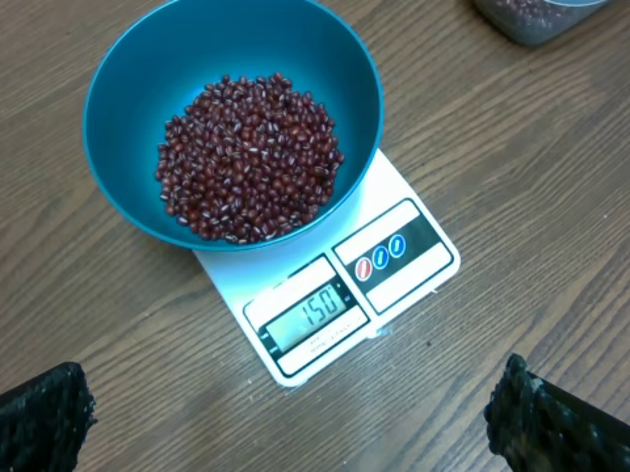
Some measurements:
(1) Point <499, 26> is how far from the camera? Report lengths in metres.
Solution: 0.37 m
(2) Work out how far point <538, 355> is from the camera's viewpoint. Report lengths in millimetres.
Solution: 297 mm
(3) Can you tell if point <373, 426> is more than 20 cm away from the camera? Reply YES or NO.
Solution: YES
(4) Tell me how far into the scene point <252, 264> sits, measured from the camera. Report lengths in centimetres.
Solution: 29 cm
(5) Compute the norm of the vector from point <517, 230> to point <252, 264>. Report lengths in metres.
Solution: 0.20 m
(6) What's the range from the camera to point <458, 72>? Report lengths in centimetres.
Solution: 36 cm
